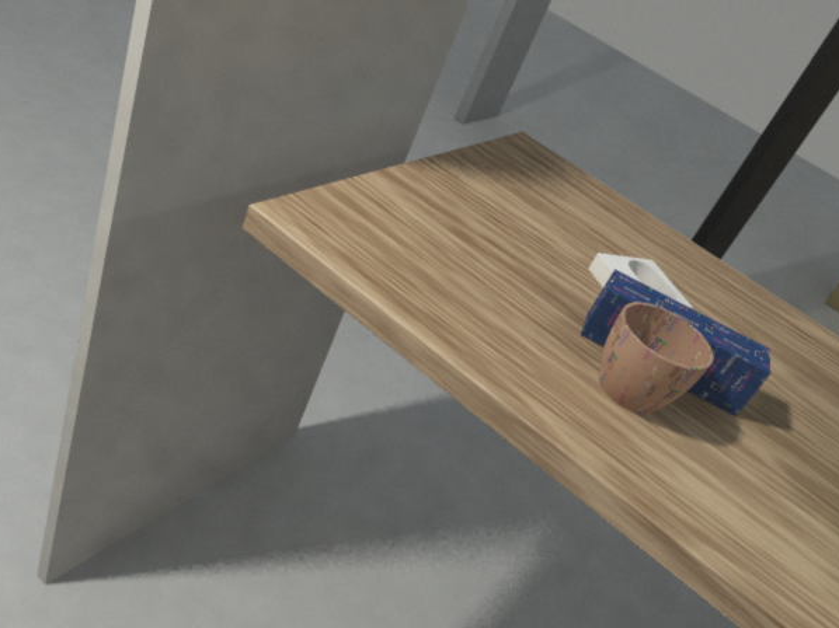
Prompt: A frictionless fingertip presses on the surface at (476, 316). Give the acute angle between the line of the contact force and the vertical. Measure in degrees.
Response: About 0°.

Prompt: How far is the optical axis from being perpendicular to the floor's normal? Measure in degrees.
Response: About 33°.

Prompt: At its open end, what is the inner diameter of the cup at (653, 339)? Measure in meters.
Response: About 0.08 m.

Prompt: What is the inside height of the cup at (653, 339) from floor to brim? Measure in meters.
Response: About 0.07 m.

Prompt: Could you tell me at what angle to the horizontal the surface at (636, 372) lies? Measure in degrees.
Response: About 83°.

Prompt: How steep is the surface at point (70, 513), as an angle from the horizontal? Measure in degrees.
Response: About 90°.

